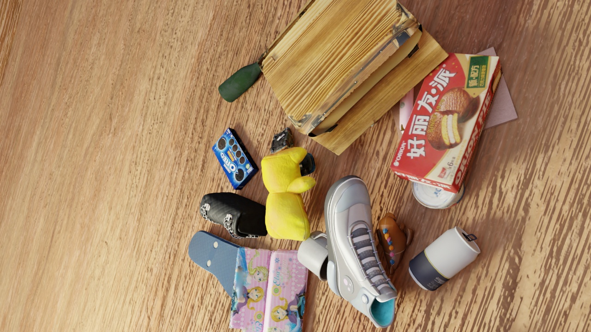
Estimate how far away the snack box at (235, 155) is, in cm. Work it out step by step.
Edge pixels: (220, 136), (248, 182)
Physical size across the line of sight ≈ 13.9 cm
Size in pixels = sqrt((248 - 220)^2 + (182 - 136)^2) = 54 px
Focal length ≈ 420 px
Distance from the camera = focal length * physical size / size in pixels = 420 * 13.9 / 54 = 108.1 cm
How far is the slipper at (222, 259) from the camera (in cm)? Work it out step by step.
Edge pixels: (188, 250), (235, 269)
Physical size across the line of sight ≈ 12.5 cm
Size in pixels = sqrt((235 - 188)^2 + (269 - 250)^2) = 51 px
Distance from the camera = focal length * physical size / size in pixels = 420 * 12.5 / 51 = 102.9 cm
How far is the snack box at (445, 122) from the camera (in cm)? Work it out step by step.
Edge pixels: (470, 54), (423, 184)
Physical size across the line of sight ≈ 24.1 cm
Size in pixels = sqrt((470 - 423)^2 + (184 - 54)^2) = 138 px
Distance from the camera = focal length * physical size / size in pixels = 420 * 24.1 / 138 = 73.3 cm
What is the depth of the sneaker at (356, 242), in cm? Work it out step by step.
Edge pixels: (337, 180), (379, 327)
Physical size across the line of sight ≈ 27.2 cm
Size in pixels = sqrt((379 - 337)^2 + (327 - 180)^2) = 153 px
Distance from the camera = focal length * physical size / size in pixels = 420 * 27.2 / 153 = 74.7 cm
